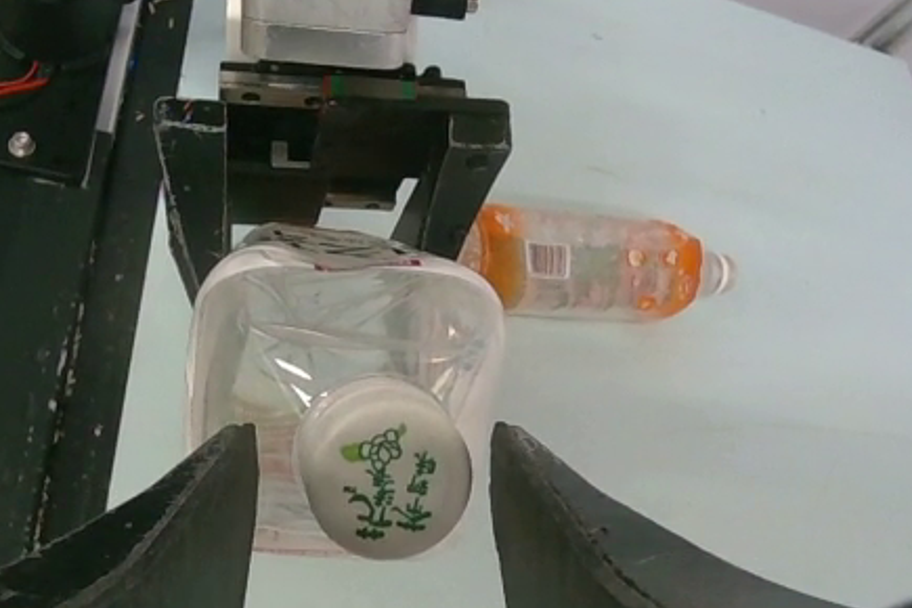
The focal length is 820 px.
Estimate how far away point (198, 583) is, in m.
0.099
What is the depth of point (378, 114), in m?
0.267
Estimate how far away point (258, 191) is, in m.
0.312
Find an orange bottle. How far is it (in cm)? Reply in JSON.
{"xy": [558, 263], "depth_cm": 50.7}
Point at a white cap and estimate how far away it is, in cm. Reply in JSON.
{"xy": [380, 451], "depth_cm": 14.7}
